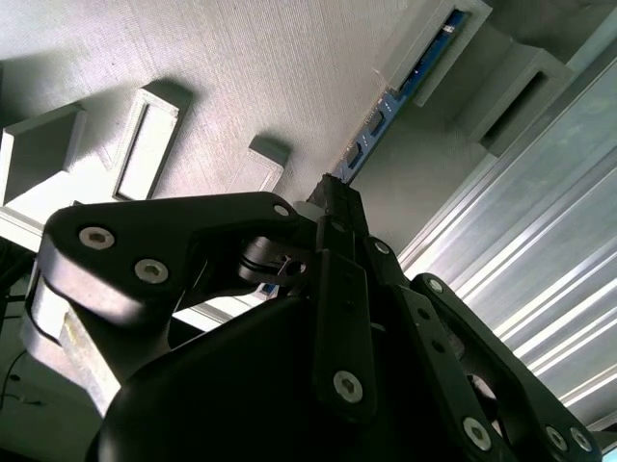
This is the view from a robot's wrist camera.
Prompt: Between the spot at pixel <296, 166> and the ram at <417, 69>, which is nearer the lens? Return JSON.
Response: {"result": "ram at <417, 69>"}

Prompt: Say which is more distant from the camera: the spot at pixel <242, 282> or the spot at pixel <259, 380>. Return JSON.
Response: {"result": "spot at pixel <242, 282>"}

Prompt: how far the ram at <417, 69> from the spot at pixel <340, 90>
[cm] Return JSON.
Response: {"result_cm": 3.6}

